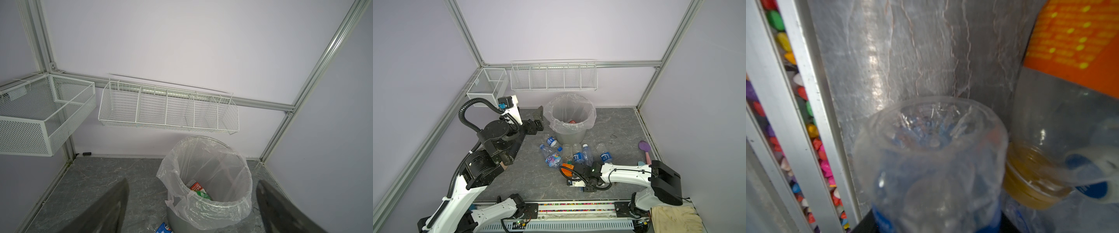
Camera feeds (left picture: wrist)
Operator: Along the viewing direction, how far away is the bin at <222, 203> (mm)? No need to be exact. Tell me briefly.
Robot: Its depth is about 317 millimeters.
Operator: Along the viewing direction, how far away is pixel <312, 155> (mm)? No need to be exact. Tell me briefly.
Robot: Its depth is about 690 millimeters.
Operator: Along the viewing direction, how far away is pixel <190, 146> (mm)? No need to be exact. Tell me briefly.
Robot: Its depth is about 522 millimeters.
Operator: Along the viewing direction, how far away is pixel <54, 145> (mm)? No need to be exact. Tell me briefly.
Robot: Its depth is about 333 millimeters.
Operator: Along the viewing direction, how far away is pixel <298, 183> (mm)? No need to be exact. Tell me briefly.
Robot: Its depth is about 737 millimeters.
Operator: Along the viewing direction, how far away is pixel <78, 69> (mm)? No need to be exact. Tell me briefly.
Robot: Its depth is about 511 millimeters.
